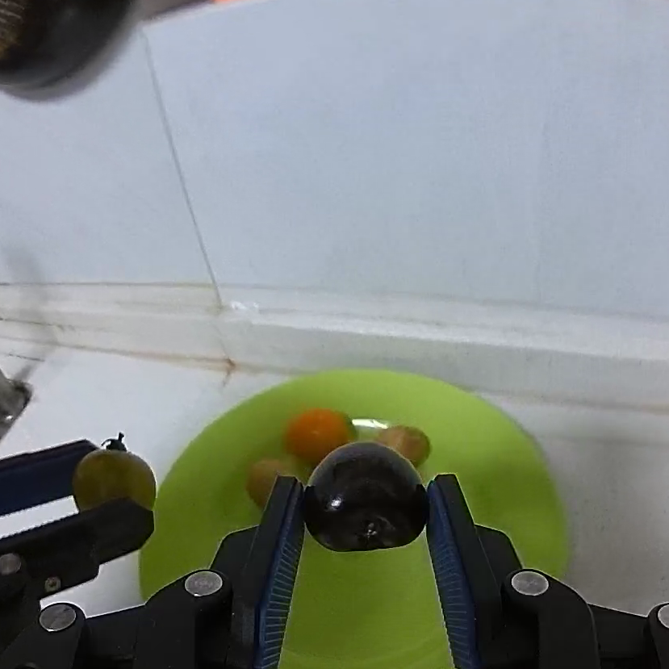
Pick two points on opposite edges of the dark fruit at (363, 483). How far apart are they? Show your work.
Actual size ≈ 2.6 cm
Endpoints: (360, 442), (369, 550)
Size in pixels = √((369 − 360)² + (550 − 442)²) = 108 px
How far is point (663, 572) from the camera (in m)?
0.209
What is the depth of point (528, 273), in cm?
26.8
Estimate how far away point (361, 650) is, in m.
0.201
